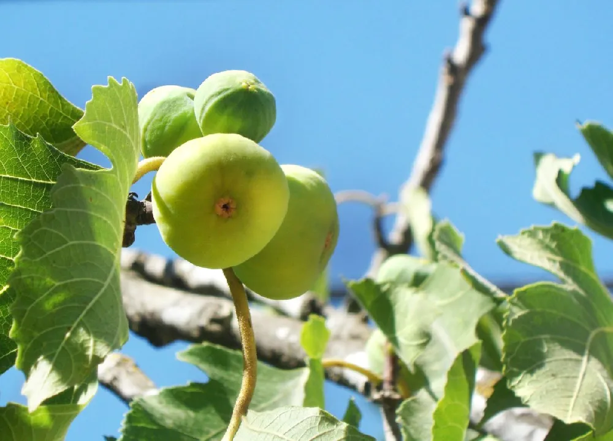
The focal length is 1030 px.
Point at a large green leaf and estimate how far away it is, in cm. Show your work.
Location: (77, 257)
Edges: (33, 409), (124, 80)
Size in the image = √((124 - 33)² + (409 - 80)²) = 341 px
Physical size ≈ 10.1 cm
Distance = focal length × physical size / size in the image = 1030 × 10.1 / 341 = 30.5 cm
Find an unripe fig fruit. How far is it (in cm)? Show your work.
Location: (219, 200)
Edges: (162, 235), (277, 163)
Size in the image = √((277 - 162)² + (235 - 163)²) = 136 px
Physical size ≈ 4.2 cm
Distance = focal length × physical size / size in the image = 1030 × 4.2 / 136 = 31.8 cm
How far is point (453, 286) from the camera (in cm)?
44.1
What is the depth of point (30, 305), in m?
0.299
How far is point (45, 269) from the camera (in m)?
0.302
